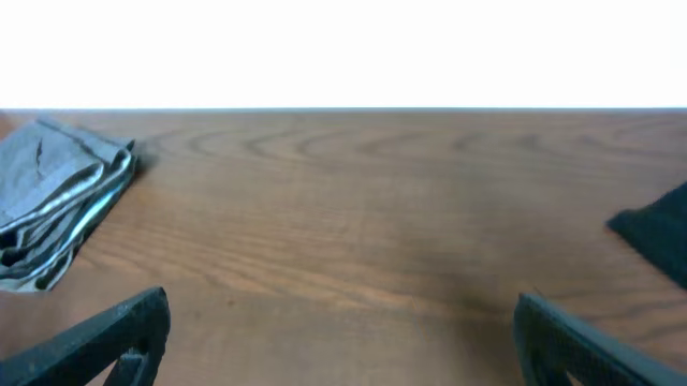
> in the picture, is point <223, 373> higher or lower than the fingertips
lower
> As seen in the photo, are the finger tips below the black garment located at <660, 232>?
yes
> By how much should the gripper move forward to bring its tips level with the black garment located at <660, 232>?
~240 mm
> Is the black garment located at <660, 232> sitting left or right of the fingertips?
right
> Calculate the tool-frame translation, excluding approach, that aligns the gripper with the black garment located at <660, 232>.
right: 332 mm, down: 116 mm
